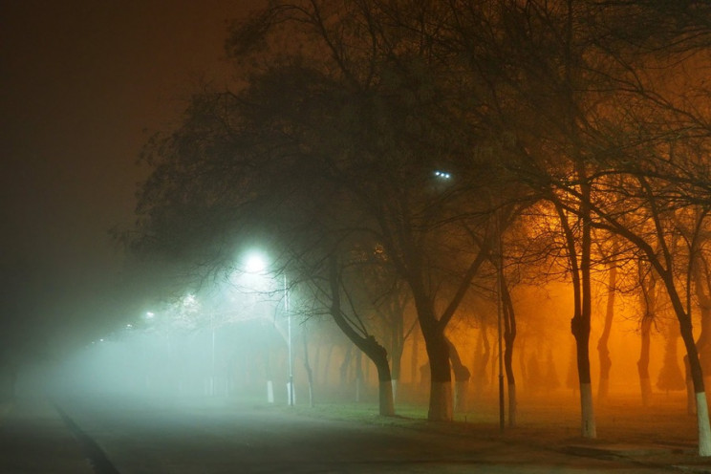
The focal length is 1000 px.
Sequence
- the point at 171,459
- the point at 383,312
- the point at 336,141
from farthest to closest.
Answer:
the point at 383,312, the point at 336,141, the point at 171,459

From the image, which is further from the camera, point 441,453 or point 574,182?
point 441,453

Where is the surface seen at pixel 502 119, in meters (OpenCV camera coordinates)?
(2.70, -2.15, 18.31)

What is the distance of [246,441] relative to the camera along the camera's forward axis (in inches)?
1037

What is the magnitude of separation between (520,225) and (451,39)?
12.3m

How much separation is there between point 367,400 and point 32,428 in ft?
86.2

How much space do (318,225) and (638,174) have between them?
16914mm

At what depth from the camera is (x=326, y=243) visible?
34.0 metres

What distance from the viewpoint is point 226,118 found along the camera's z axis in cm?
3003

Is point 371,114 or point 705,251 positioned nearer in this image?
point 371,114

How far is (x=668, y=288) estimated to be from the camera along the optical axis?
20344 mm

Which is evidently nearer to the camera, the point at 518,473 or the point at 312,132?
the point at 518,473

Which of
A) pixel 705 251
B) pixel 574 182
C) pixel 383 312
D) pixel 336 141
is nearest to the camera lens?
pixel 574 182

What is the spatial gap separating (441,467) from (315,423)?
646 inches

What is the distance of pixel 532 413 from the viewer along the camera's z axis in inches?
1561

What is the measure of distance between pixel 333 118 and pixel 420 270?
312 inches

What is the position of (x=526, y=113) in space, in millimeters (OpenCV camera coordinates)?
(3174, -2303, 18516)

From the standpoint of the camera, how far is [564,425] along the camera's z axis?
31172mm

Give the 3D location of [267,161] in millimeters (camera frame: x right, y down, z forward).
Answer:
(-2655, -2254, 29891)

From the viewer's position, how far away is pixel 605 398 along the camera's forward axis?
43.8 meters

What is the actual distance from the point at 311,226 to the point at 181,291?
487 inches

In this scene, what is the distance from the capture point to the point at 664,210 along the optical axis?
15.7 metres

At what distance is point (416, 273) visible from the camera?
32.3 m
